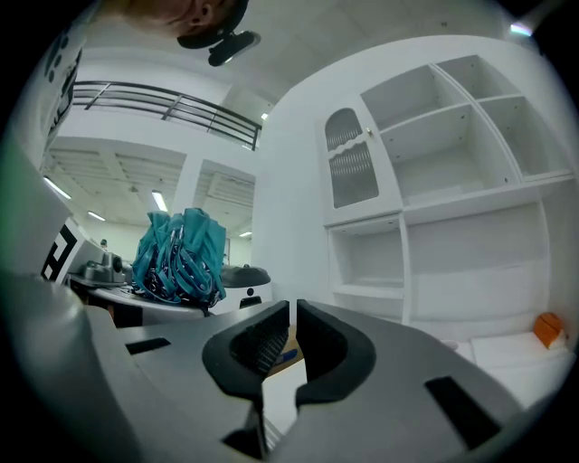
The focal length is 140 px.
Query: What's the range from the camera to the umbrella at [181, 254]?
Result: Roughly 5.7 in
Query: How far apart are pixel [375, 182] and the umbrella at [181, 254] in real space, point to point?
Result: Roughly 21.9 in
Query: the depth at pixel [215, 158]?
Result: Roughly 67.7 in
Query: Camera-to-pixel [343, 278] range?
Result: Roughly 22.6 in
